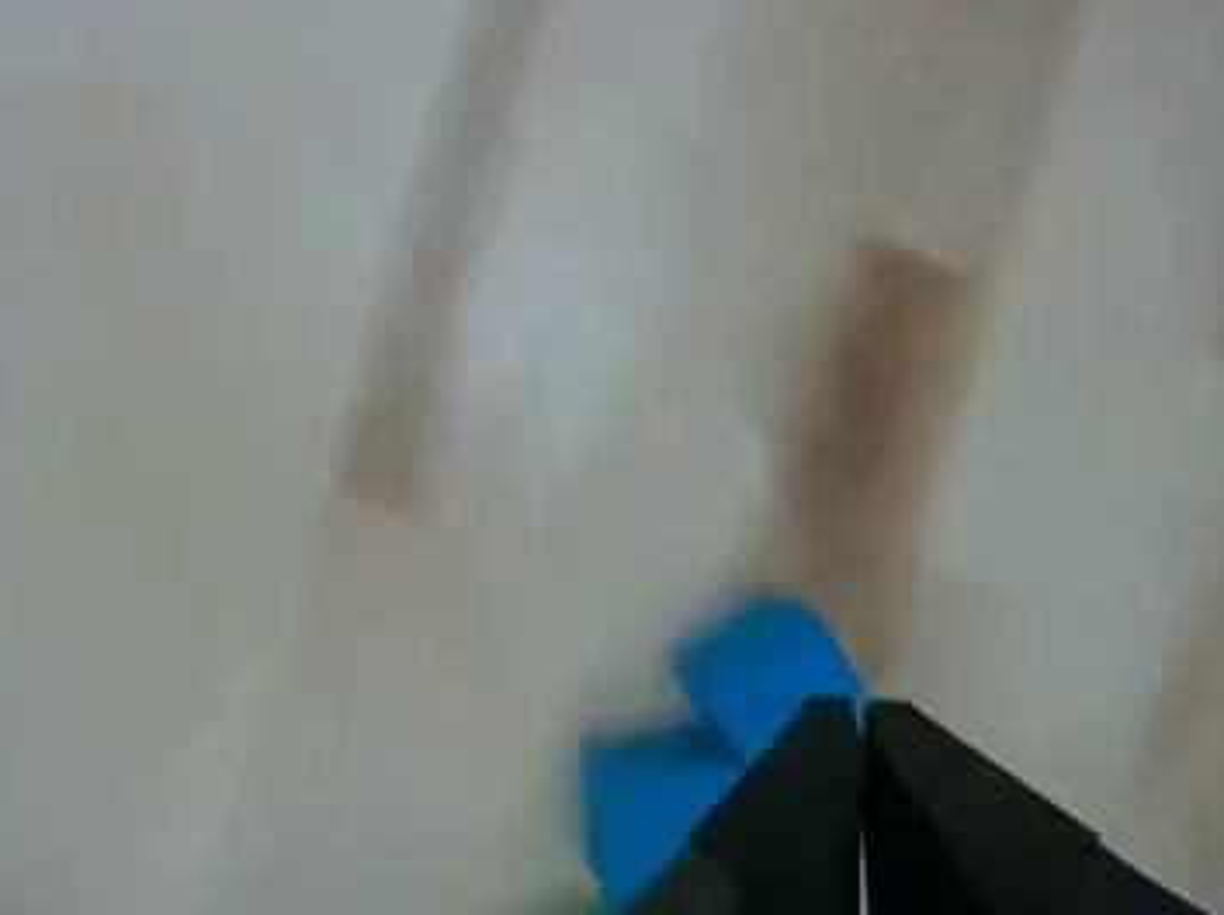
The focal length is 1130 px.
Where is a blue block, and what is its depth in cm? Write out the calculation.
Location: (757, 663)
Opposite edges: (701, 712), (829, 636)
Apparent size = sqrt((829 - 701)^2 + (712 - 636)^2) = 149 px
Actual size ≈ 3.5 cm
Depth = focal length * actual size / apparent size = 1130 * 3.5 / 149 = 26.5 cm
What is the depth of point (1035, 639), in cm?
30.5
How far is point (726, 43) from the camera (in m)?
0.248
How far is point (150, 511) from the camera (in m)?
0.219
